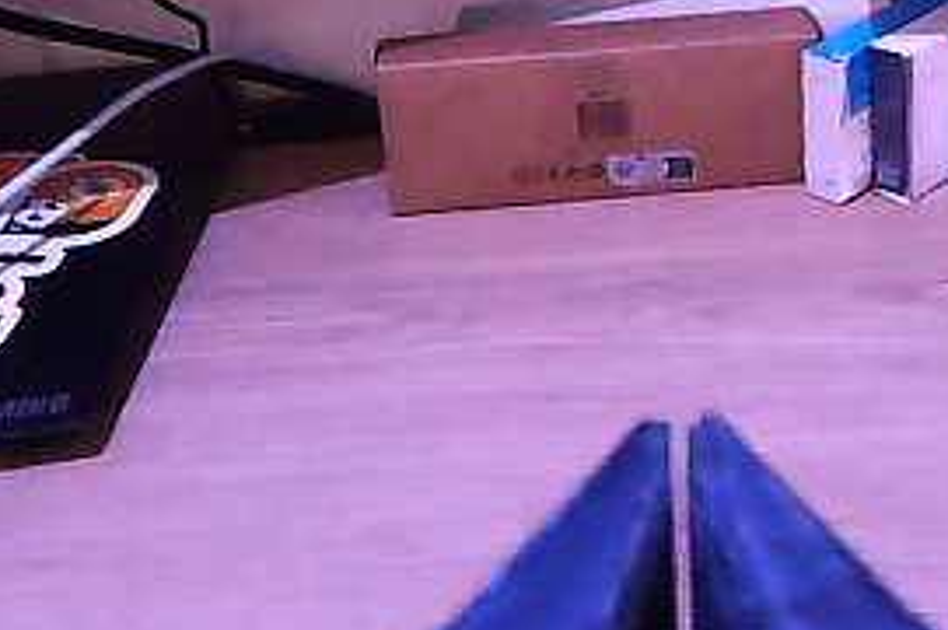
**Question:** Looking at the gripper camera image, is the cardboard box at 652,103 narrower than 99 millimetres?
**Answer:** yes

**Question:** Picture the camera frozen in place: which way must the cardboard box at 652,103 move to reach the horizontal centre of the image?
**Answer:** left

